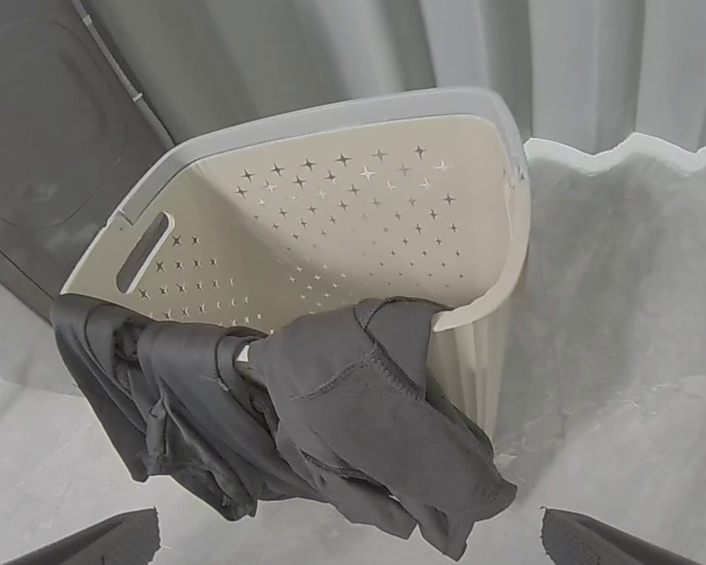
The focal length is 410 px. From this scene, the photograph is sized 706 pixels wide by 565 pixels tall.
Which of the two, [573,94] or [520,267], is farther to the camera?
[573,94]

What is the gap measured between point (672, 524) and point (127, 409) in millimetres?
579

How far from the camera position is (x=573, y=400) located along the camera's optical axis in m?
0.472

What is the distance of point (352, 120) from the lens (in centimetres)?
39.4

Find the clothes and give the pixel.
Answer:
(292, 412)

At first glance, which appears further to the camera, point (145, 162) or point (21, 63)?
point (145, 162)

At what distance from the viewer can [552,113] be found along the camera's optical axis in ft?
2.372

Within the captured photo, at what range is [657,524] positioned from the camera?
1.134 feet

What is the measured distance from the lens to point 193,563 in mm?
465

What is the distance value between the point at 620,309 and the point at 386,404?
491 mm

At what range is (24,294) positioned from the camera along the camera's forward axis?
43.5cm

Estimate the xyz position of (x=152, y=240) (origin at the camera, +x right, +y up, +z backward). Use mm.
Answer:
(-229, 51, -444)

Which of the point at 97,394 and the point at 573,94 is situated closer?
the point at 97,394

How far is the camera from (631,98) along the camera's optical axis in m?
0.660

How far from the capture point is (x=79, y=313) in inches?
11.13

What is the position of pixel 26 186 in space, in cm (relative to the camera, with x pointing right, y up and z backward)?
(-41.8, 12.9, -43.9)

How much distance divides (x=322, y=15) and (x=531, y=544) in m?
0.850

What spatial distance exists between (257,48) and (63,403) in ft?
2.689
